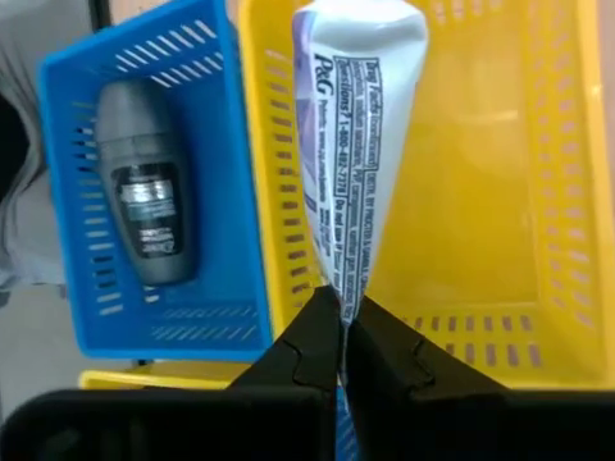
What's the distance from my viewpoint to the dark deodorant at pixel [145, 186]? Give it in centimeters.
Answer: 20.6
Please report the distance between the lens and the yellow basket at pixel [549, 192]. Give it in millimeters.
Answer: 157
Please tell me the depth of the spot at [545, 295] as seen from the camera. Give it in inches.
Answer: 6.7
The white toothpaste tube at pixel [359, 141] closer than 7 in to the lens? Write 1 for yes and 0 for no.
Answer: 1
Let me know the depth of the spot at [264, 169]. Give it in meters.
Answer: 0.157
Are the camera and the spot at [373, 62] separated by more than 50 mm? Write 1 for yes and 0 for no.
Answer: 1
